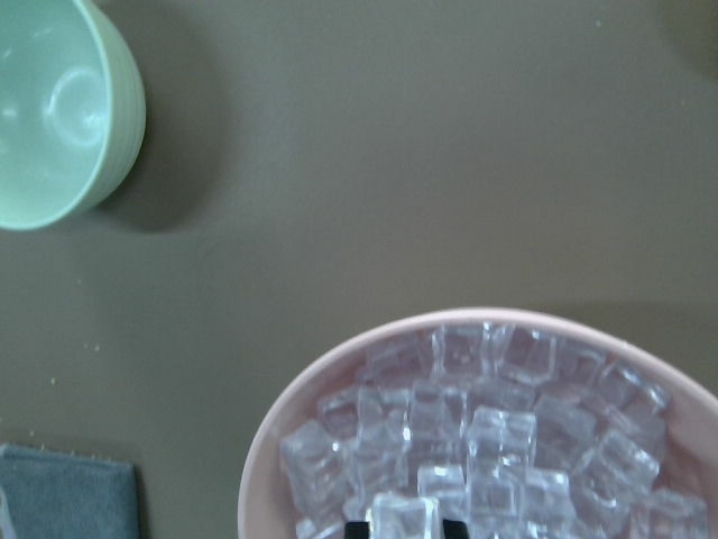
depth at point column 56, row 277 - 34.7 centimeters
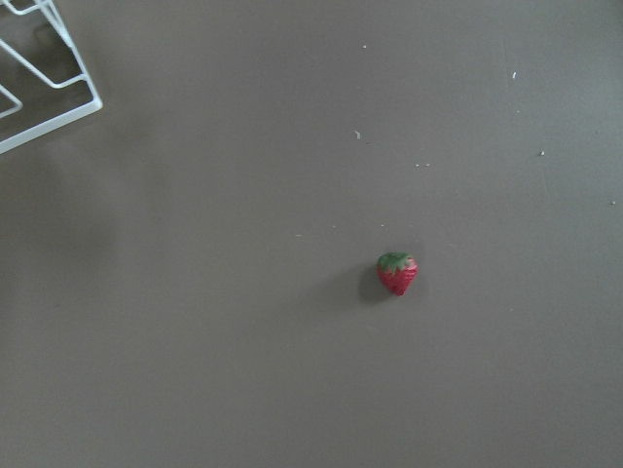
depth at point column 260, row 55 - 41.1 centimeters
